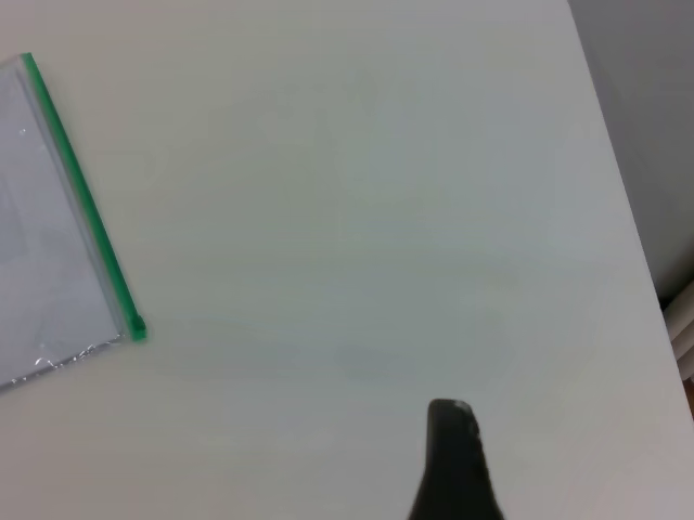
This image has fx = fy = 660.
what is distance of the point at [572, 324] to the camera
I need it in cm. Around 52.7cm
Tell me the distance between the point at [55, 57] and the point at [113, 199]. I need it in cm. Around 19.2cm
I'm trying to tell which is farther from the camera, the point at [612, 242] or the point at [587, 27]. The point at [587, 27]
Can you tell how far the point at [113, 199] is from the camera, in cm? Around 57.2cm
